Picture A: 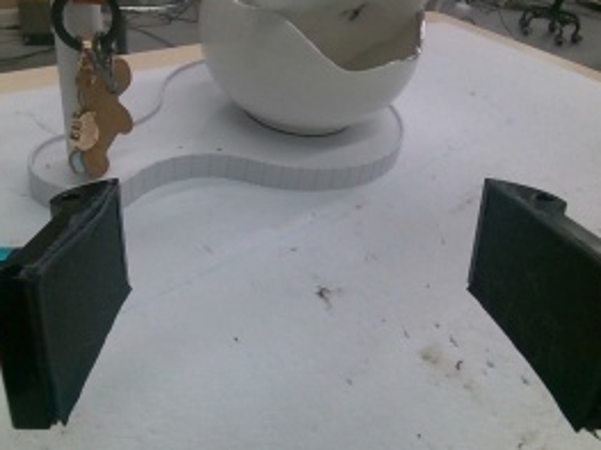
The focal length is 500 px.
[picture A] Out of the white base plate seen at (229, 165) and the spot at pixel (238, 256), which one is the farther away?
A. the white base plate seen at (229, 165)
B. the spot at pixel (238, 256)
A
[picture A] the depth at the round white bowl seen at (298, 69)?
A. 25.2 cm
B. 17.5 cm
A
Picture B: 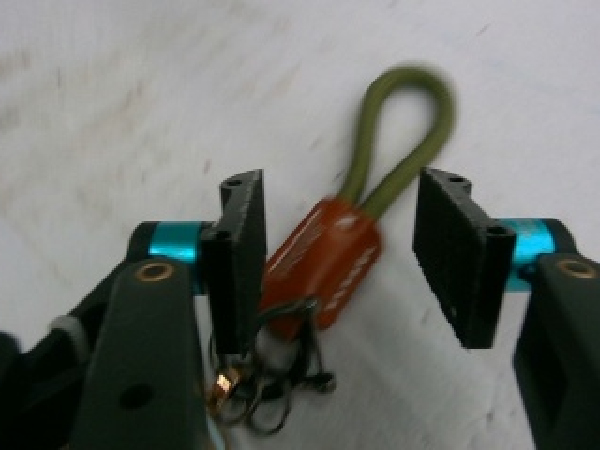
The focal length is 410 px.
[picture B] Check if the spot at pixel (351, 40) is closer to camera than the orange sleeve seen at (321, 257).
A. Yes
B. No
B
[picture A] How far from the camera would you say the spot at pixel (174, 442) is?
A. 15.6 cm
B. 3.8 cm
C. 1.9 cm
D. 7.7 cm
A
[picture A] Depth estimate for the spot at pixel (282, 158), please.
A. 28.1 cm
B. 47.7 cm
A
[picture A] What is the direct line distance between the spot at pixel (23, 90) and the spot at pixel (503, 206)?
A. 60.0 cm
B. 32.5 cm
B
